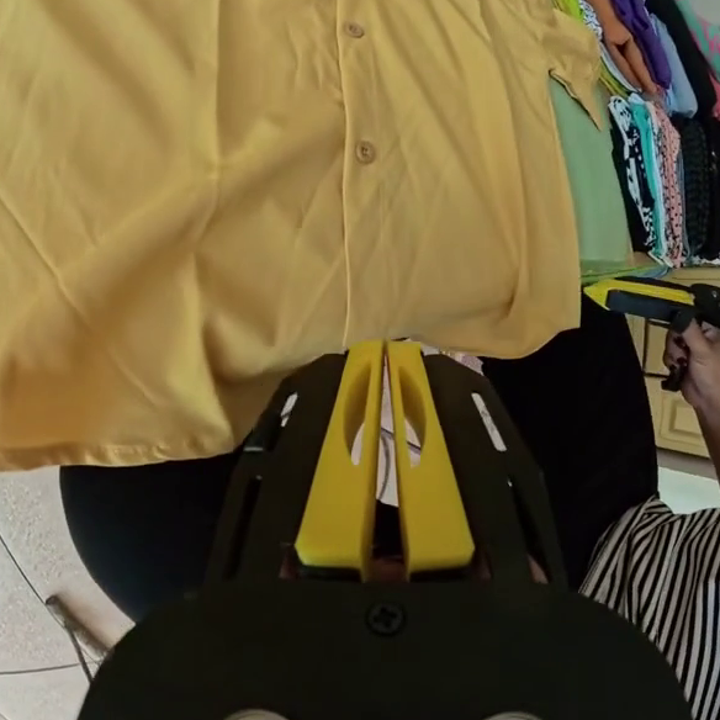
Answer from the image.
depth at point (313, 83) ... 20.4 cm
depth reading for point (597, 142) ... 47.0 cm
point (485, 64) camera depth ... 29.2 cm
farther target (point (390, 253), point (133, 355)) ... point (390, 253)
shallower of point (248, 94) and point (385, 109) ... point (248, 94)
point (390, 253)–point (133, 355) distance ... 18.0 cm
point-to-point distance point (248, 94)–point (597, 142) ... 62.7 cm
